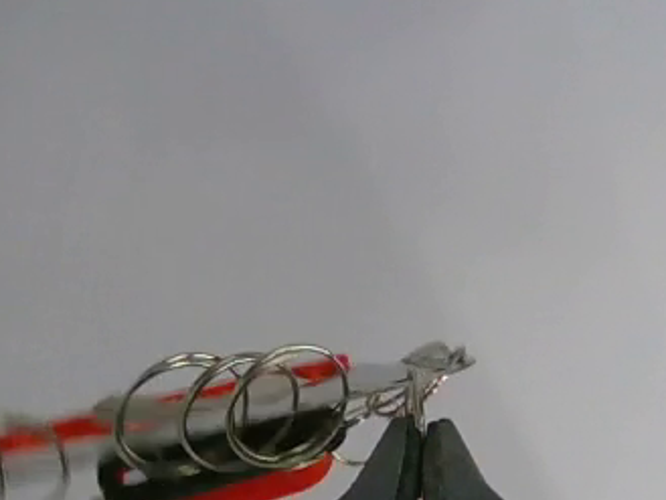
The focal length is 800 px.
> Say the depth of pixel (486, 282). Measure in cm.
70.3cm from the camera.
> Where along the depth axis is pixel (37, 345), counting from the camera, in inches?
Its depth is about 28.0in.
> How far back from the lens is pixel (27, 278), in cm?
It's 71.9cm away.
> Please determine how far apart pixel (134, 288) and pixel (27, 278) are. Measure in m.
Just about 0.092m.
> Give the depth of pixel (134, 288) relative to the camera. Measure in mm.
Estimated at 715mm.
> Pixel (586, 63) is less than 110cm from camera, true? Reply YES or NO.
YES
